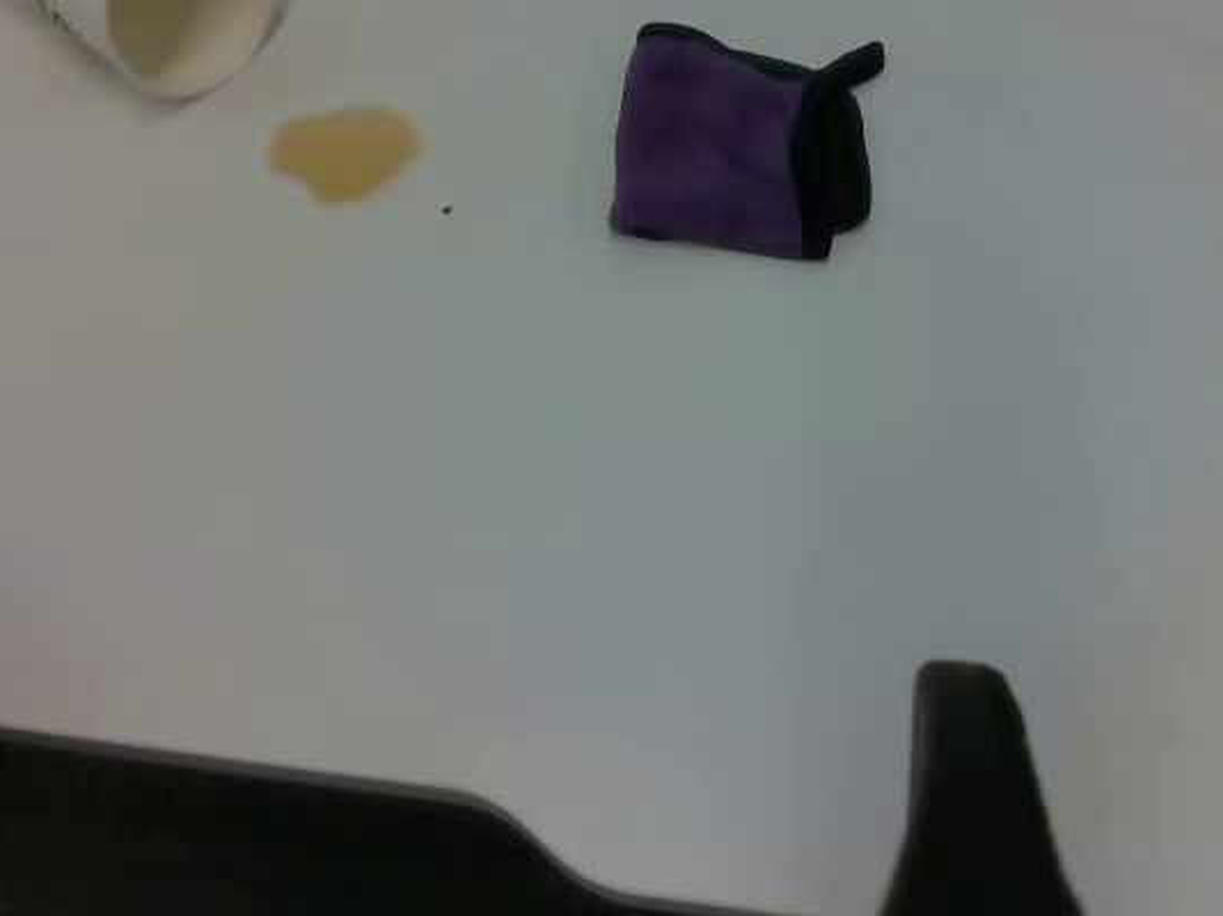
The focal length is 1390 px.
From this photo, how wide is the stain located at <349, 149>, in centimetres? 6.4 centimetres, roughly.
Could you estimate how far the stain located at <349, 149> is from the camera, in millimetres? Around 616 millimetres.
